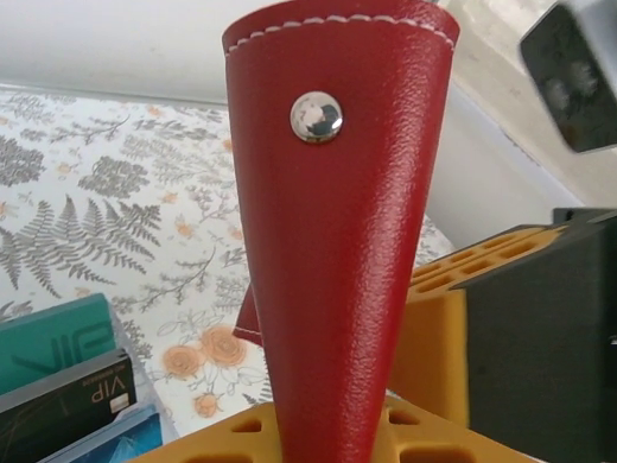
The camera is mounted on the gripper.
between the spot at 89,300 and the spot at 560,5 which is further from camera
The spot at 89,300.
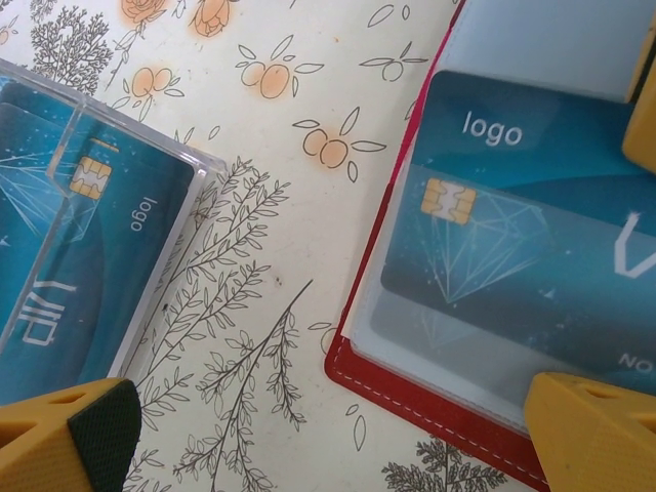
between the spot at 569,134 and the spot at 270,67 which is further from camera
The spot at 270,67.
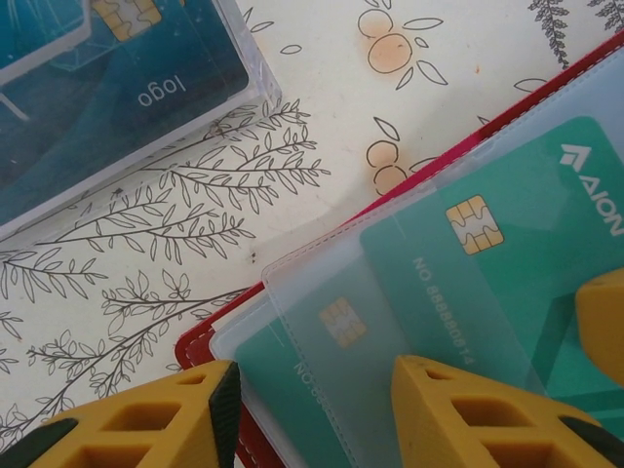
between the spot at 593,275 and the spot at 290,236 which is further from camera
The spot at 290,236.
